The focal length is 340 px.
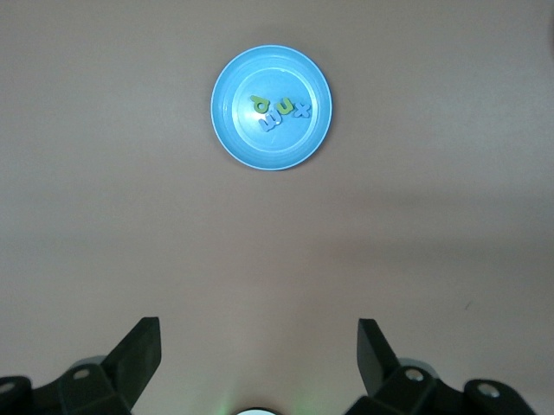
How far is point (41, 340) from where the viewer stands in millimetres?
682

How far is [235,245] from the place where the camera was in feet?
2.035

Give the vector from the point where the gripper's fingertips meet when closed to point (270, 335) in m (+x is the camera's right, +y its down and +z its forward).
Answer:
(-0.008, 0.178, 0.484)

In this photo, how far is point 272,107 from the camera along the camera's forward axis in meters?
0.567

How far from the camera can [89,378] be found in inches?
4.03

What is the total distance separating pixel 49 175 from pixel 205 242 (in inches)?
12.41

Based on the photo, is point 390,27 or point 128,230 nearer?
point 390,27

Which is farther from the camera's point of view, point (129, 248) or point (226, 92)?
point (129, 248)

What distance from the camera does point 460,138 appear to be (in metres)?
0.563

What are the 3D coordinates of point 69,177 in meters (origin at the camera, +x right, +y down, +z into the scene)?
(-0.389, -0.062, 0.616)

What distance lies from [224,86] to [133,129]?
182 mm

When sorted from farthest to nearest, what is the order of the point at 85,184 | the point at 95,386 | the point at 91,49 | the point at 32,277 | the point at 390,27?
the point at 32,277 → the point at 85,184 → the point at 91,49 → the point at 390,27 → the point at 95,386

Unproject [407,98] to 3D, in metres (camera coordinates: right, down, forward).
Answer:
(0.212, -0.187, 0.556)

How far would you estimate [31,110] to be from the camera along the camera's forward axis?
598mm

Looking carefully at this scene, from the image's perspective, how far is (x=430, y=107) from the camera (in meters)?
0.557

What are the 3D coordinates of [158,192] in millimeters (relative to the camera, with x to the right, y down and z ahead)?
(-221, -34, 611)

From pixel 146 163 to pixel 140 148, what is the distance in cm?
2.9

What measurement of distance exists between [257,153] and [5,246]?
0.529 meters

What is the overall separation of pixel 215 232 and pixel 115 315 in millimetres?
271

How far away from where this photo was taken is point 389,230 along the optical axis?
0.598m

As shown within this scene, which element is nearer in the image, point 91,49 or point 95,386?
point 95,386

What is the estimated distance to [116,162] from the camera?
1.989ft

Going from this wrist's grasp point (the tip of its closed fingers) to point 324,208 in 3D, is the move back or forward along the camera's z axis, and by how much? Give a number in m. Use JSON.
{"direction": "forward", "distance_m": 0.434}

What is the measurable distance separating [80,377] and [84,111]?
61.3 centimetres

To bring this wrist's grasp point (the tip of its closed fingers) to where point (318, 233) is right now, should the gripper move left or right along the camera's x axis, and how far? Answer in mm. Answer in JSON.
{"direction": "right", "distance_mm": 81}

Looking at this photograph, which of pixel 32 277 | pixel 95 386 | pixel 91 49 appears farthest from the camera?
pixel 32 277

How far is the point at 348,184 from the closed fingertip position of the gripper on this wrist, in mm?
456
